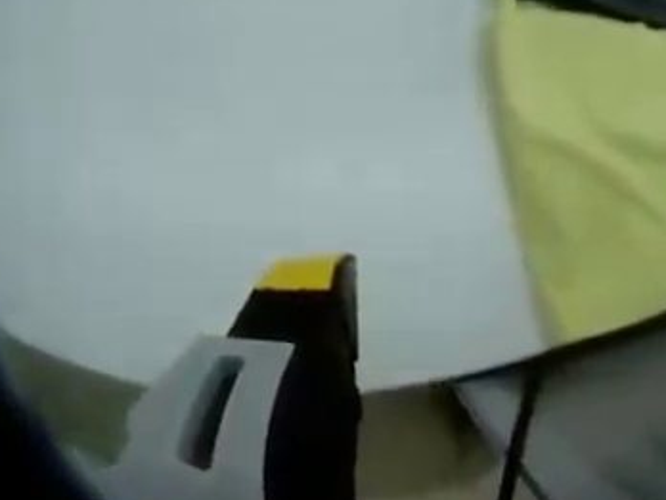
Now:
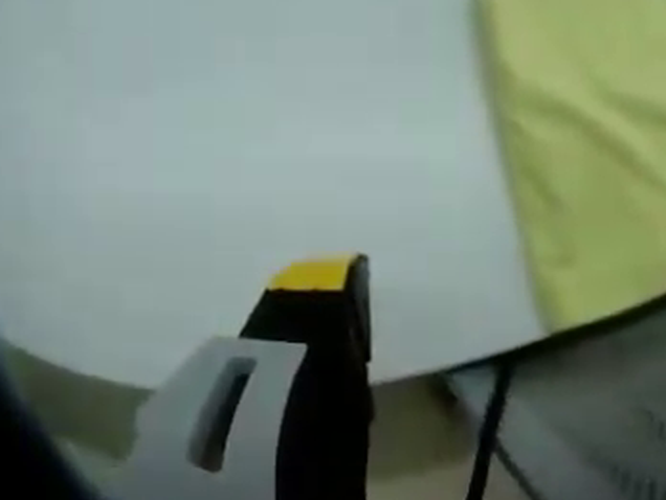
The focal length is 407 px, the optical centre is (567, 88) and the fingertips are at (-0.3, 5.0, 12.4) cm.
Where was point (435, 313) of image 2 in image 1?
[444, 329]
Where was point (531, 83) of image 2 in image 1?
[535, 125]
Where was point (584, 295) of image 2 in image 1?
[583, 314]
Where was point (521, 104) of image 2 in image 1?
[526, 144]
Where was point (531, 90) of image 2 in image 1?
[535, 132]
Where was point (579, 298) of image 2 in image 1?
[578, 316]
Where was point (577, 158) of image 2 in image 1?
[577, 192]
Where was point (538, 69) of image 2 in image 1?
[543, 112]
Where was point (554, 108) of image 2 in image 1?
[557, 147]
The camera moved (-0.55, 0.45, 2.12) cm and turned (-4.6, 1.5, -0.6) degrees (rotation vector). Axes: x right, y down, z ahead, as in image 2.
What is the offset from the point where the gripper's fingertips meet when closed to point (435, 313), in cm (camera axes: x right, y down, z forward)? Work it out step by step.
Same point in image 1: (444, 329)
Lens distortion: too large to triangulate
Estimated depth: about 13.4 cm
Right of the camera: about -5.1 cm
Down from the camera: about 8.7 cm
From the fingertips = (right, down, depth) - fingertips = (-5.1, 8.7, 13.4) - (-0.3, 5.0, 12.4) = (-4.8, 3.7, 1.0) cm
Is that point where the fingertips would close? no
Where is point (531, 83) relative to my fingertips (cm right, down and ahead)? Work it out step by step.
Same point in image 1: (535, 125)
Lens distortion: small
Corrected for the turn = (535, 125) rotated by (4.6, -1.5, 0.6) degrees = (524, 92)
Disparity in y = 92 - 83 = 9 px, too small to triangulate
Estimated depth: about 20.4 cm
Right of the camera = (x - centre x) * depth / focal length = (531 - 567) * 20.4 / 407 = -1.8 cm
Down from the camera = (y - centre y) * depth / focal length = (83 - 88) * 20.4 / 407 = -0.3 cm
From the fingertips = (right, down, depth) - fingertips = (-1.8, -0.3, 20.4) - (-0.3, 5.0, 12.4) = (-1.5, -5.3, 8.0) cm
Is that point where the fingertips would close? no
